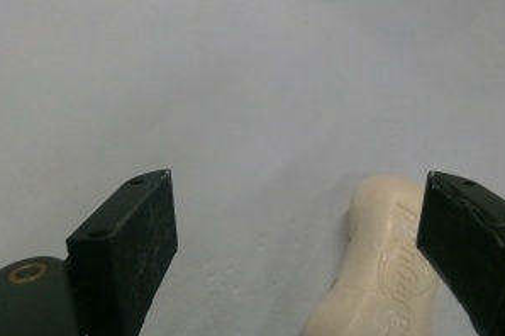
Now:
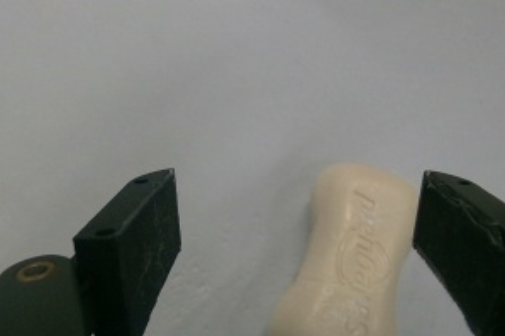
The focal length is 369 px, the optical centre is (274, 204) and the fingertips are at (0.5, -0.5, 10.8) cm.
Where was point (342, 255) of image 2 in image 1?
[383, 266]
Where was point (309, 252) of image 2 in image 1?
[348, 260]
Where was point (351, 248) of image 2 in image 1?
[393, 259]
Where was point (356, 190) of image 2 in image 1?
[398, 203]
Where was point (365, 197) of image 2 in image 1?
[407, 210]
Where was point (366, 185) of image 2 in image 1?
[409, 199]
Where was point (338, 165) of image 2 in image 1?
[376, 177]
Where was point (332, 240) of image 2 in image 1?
[374, 249]
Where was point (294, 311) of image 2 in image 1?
[331, 318]
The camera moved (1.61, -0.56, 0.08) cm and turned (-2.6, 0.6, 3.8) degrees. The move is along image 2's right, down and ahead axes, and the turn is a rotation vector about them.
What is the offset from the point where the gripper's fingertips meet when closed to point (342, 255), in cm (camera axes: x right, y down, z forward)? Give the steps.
In image 1: (383, 266)
Lens distortion: small
With the camera's turn undone = (383, 266) rotated by (2.6, -0.6, -3.8) degrees = (381, 242)
Parallax in x = 381 - 342 = 39 px
Pixels from centre = 381 - 274 = 107 px
Depth = (focal length × move right - pixels from centre × move ahead) / parallax = (369 × 1.61 - 107 × 0.08) / 39 = (594.09 - 8.56) / 39 = 585.53 / 39 = 15.0 cm
Right of the camera = (x - centre x) × depth / focal length = (342 - 274) × 15.0 / 369 = 2.8 cm
Down from the camera = (y - centre y) × depth / focal length = (255 - 204) × 15.0 / 369 = 2.1 cm
From the fingertips = (right, down, depth) - fingertips = (2.8, 2.1, 15.0) - (0.5, -0.5, 10.8) = (2.3, 2.6, 4.2) cm
Would closing now pinch that exact spot? no
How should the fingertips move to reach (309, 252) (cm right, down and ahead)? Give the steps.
In image 1: (348, 260)
Lens distortion: small
With the camera's turn undone = (348, 260) rotated by (2.6, -0.6, -3.8) degrees = (347, 238)
Parallax in x = 347 - 309 = 38 px
Pixels from centre = 347 - 274 = 73 px
Depth = (focal length × move right - pixels from centre × move ahead) / parallax = (369 × 1.61 - 73 × 0.08) / 38 = (594.09 - 5.84) / 38 = 588.25 / 38 = 15.5 cm
Right of the camera = (x - centre x) × depth / focal length = (309 - 274) × 15.5 / 369 = 1.5 cm
Down from the camera = (y - centre y) × depth / focal length = (252 - 204) × 15.5 / 369 = 2.0 cm
From the fingertips = (right, down, depth) - fingertips = (1.5, 2.0, 15.5) - (0.5, -0.5, 10.8) = (1.0, 2.5, 4.7) cm
Would closing now pinch that exact spot? no
